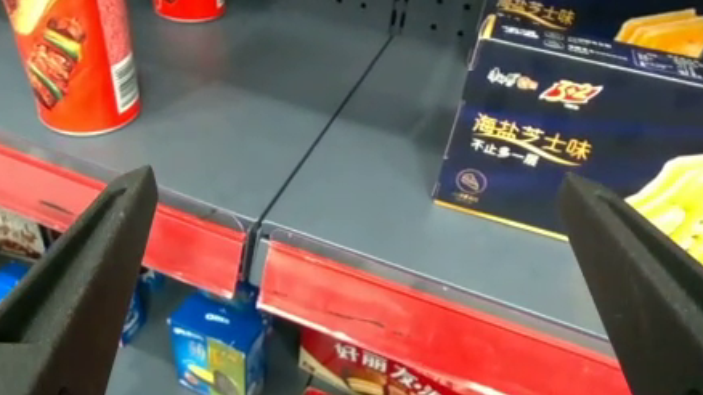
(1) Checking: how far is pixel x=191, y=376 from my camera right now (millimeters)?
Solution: 621 millimetres
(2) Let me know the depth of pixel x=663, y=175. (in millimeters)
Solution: 281 millimetres
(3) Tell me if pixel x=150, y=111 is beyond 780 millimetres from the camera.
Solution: No
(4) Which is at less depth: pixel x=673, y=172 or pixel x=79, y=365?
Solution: Pixel x=79, y=365
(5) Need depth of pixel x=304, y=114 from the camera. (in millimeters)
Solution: 379 millimetres
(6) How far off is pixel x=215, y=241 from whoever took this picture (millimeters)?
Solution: 294 millimetres
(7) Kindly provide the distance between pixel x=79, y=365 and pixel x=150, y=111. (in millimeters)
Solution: 308 millimetres
